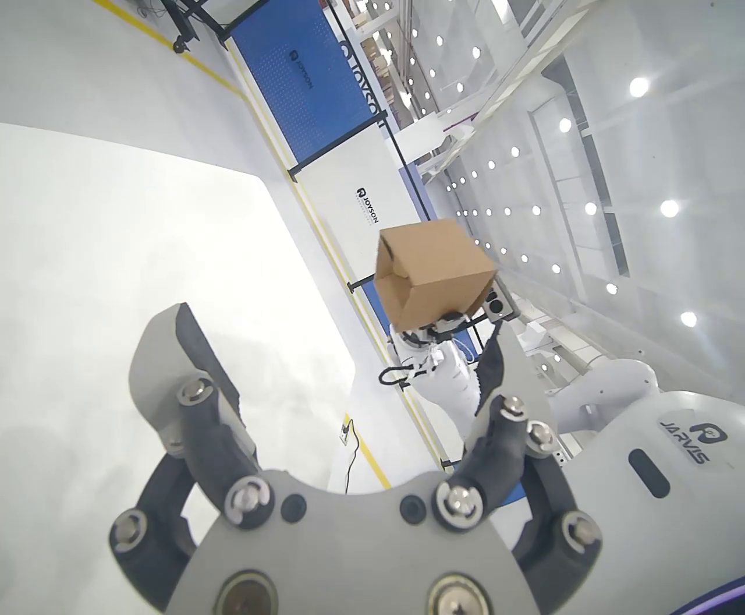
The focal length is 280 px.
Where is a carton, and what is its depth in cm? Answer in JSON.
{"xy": [430, 274], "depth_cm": 23.9}
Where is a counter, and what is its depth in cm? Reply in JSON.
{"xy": [117, 233], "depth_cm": 28.8}
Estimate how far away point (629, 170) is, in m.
3.51
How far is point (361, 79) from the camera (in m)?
2.62
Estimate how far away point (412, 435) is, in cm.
324.4
